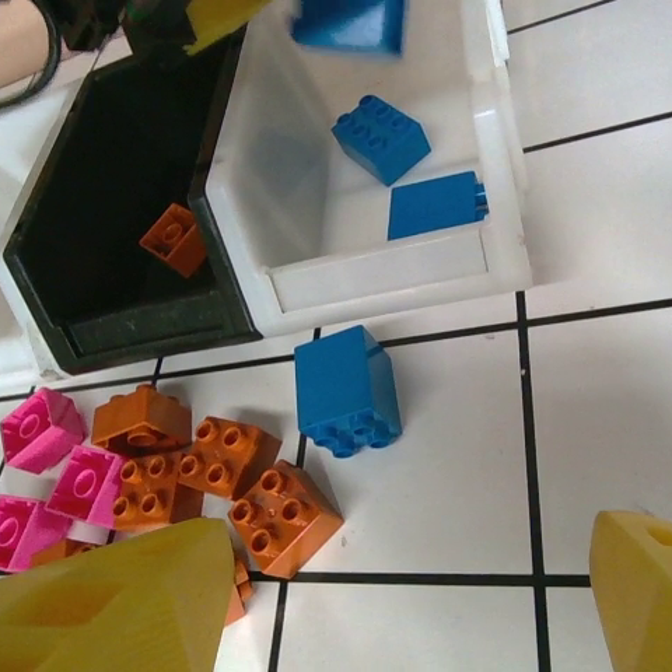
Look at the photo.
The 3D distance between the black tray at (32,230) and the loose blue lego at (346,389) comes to 18.7 cm.
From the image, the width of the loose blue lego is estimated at 4.2 cm.
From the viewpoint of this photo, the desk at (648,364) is 20.5 cm away.
